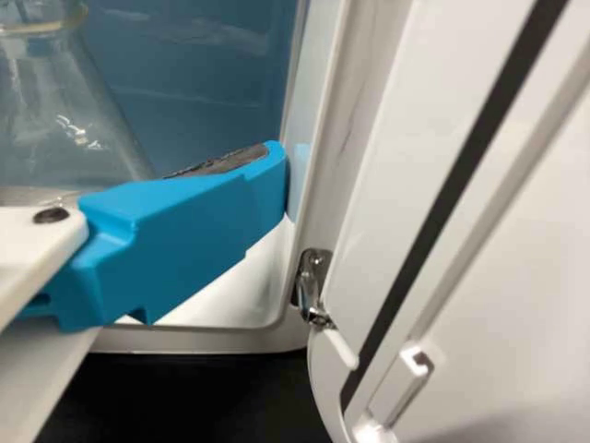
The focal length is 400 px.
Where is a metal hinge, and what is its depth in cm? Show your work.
Position in the image: (314, 262)
Edge pixels: (313, 248), (314, 325)
Span in pixels = √((314 - 313)² + (325 - 248)²) = 77 px
Actual span ≈ 2.8 cm
Distance = focal length × actual span / span in pixels = 400 × 2.8 / 77 = 14.5 cm
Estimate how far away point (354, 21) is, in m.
0.098
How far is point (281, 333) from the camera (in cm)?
18.3
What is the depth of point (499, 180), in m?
0.076
